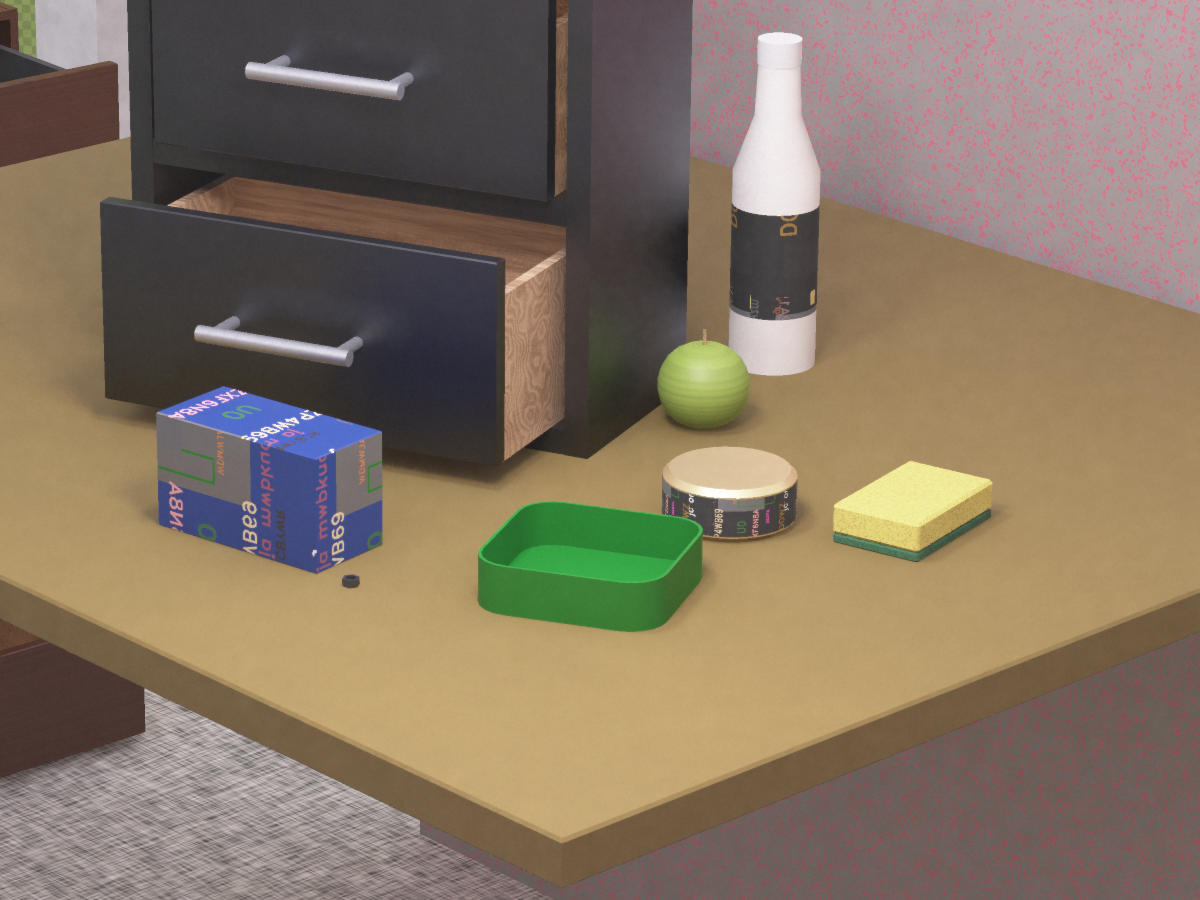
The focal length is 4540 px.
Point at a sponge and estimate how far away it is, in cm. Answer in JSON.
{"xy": [912, 511], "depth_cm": 281.1}
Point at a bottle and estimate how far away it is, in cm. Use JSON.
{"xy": [775, 222], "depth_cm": 308.2}
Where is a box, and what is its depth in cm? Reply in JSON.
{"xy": [270, 479], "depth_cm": 277.2}
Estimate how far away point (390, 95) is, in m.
2.886
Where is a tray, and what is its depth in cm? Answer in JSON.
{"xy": [590, 566], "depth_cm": 278.0}
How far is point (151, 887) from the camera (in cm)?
399.6
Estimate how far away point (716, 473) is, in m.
2.843
